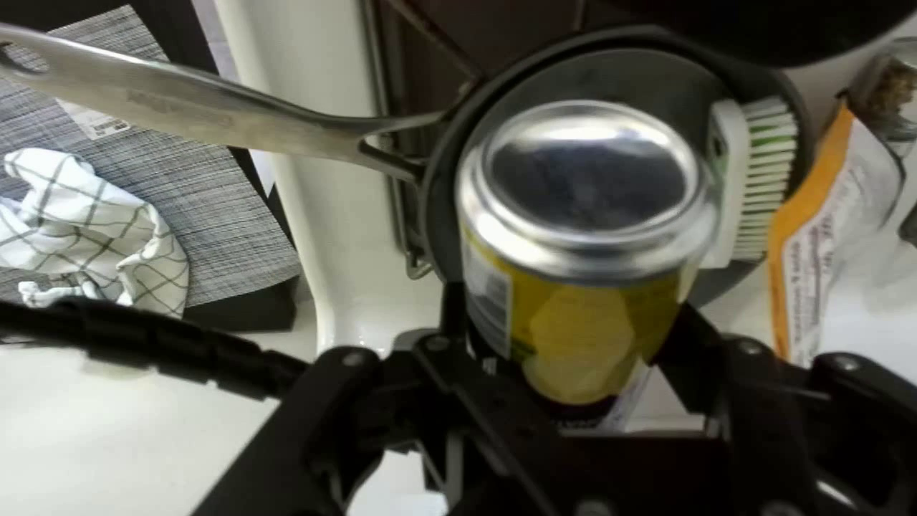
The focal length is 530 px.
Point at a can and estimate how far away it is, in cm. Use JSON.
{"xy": [587, 203], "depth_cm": 11.4}
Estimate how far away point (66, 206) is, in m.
0.53
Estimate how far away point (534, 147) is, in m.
0.13
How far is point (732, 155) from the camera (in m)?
0.24
